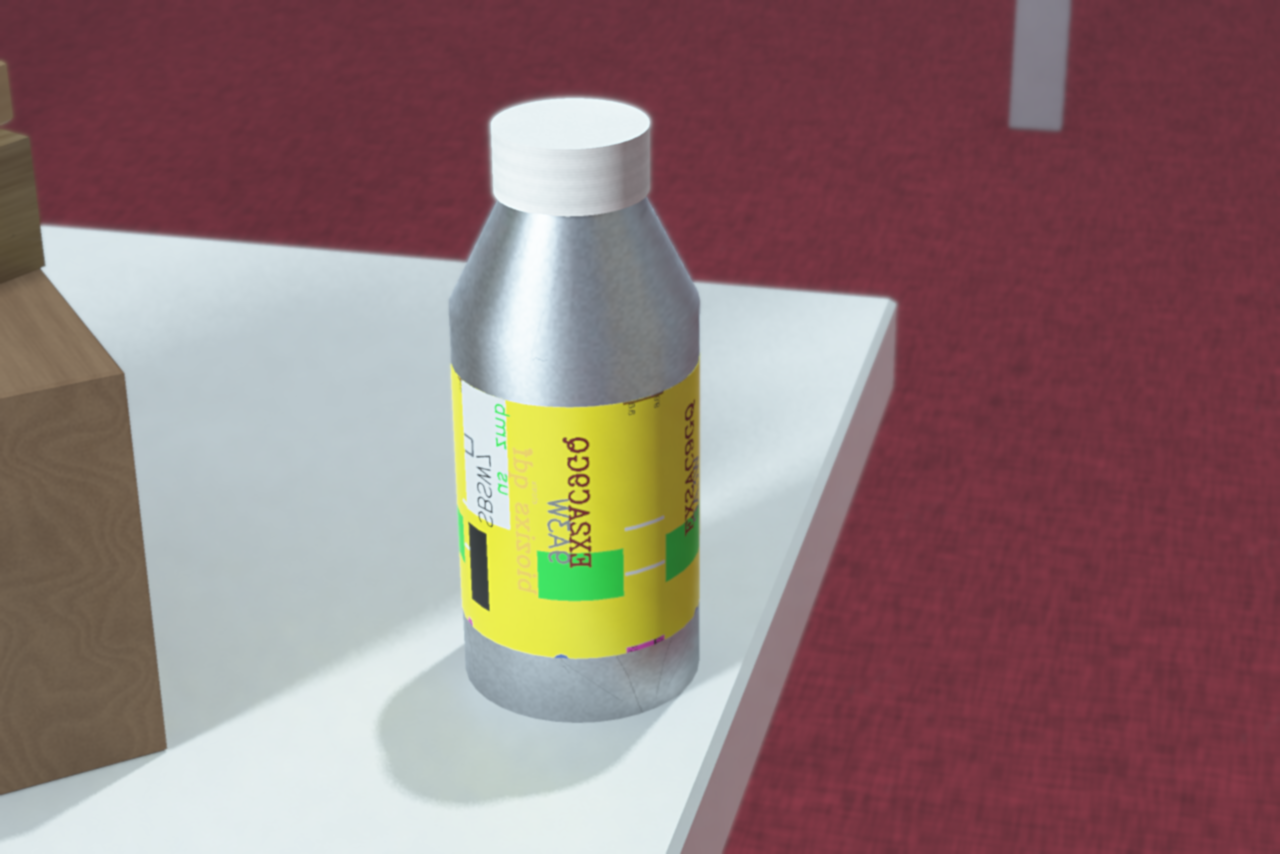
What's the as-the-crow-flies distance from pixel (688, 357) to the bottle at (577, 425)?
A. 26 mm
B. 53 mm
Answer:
A
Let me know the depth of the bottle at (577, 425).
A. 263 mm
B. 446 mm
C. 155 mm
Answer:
B
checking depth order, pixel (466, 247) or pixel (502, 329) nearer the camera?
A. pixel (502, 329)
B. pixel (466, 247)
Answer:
A
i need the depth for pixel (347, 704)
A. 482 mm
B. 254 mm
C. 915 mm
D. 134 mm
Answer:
A
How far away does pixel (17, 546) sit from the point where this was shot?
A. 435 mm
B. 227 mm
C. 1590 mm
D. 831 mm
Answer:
A
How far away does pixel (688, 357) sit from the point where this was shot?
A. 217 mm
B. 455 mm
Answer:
B
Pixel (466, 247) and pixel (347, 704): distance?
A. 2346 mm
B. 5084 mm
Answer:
A
